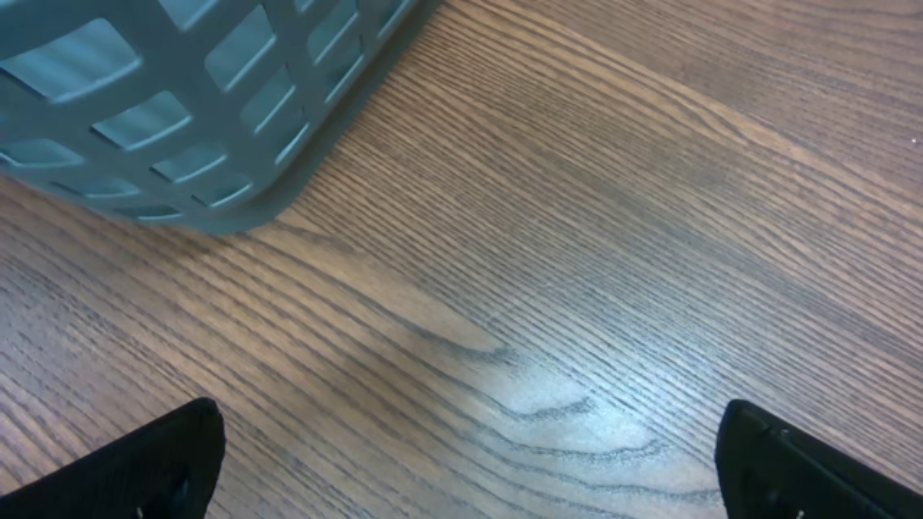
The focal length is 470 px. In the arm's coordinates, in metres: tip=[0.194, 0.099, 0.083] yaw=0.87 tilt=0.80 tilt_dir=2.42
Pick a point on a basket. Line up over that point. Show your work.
Basket: at (261, 59)
Going straight down, the gripper lands at: (456, 426)
Offset right in the image: about -0.053 m
Offset up in the image: about 0.093 m
Image right, in the arm's axes = (cos(yaw), sin(yaw)) = (cos(0.87), sin(0.87)) = (0.645, 0.764)
Image up, in the arm's axes = (-sin(yaw), cos(yaw)) = (-0.764, 0.645)
Move = offset right * image right + offset up * image up = -0.053 * (0.645, 0.764) + 0.093 * (-0.764, 0.645) = (-0.105, 0.019) m
New position = tip + move = (0.194, 0.099) + (-0.105, 0.019) = (0.089, 0.118) m
Length of the move = sqrt((-0.105)^2 + 0.019^2) = 0.107 m
Lined up before moving (within 0.02 m)? 0.107 >= 0.02, so no
